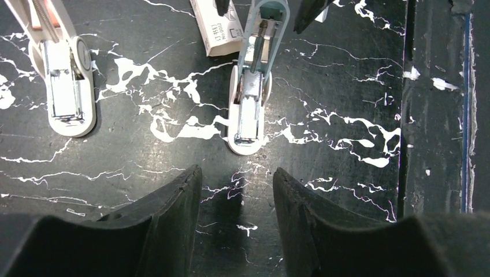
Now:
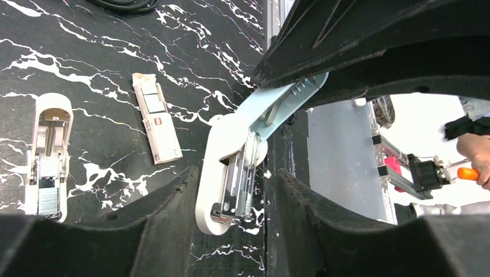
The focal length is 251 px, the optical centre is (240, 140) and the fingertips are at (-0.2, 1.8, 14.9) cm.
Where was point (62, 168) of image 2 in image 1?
[72, 61]
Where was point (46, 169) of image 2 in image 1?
[55, 62]
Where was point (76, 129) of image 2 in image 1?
[103, 16]
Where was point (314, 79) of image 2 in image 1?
out of view
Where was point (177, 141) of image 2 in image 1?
[234, 16]
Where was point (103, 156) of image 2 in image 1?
[138, 49]
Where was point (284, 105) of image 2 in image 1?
out of view
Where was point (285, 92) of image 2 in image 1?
out of view
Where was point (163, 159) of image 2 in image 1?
[214, 45]
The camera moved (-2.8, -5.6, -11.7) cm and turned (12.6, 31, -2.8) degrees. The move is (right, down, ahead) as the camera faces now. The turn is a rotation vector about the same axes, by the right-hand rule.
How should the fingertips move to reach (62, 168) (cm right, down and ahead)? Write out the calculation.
In image 1: (72, 61)
Lens distortion: small
Corrected for the turn = (72, 61) rotated by (-12.6, -31, 2.8) degrees = (-245, 59)
Shift in x = -245 - 62 = -307 px
Pixels from centre = -245 - 240 = -485 px
Depth = (focal length * move right - pixels from centre * move ahead) / shift = (251 * (-2.8) - (-485) * (-11.7)) / (-307) = (-702.8 - 5674.5) / (-307) = -6377.3 / (-307) = 20.8 cm
Right of the camera ~ -15.0 cm
Down from the camera ~ 2.3 cm
Offset = (right, down, depth) - fingertips = (-15.0, 2.3, 20.8) - (-0.2, 1.8, 14.9) = (-14.8, 0.5, 5.9) cm
Between the fingers? no
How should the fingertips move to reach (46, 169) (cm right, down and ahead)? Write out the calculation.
In image 1: (55, 62)
Lens distortion: small
Corrected for the turn = (55, 62) rotated by (-12.6, -31, 2.8) degrees = (-305, 52)
Shift in x = -305 - 46 = -351 px
Pixels from centre = -305 - 240 = -545 px
Depth = (focal length * move right - pixels from centre * move ahead) / shift = (251 * (-2.8) - (-545) * (-11.7)) / (-351) = (-702.8 - 6376.5) / (-351) = -7079.3 / (-351) = 20.2 cm
Right of the camera ~ -15.9 cm
Down from the camera ~ 2.4 cm
Offset = (right, down, depth) - fingertips = (-15.9, 2.4, 20.2) - (-0.2, 1.8, 14.9) = (-15.7, 0.6, 5.3) cm
Between the fingers? no
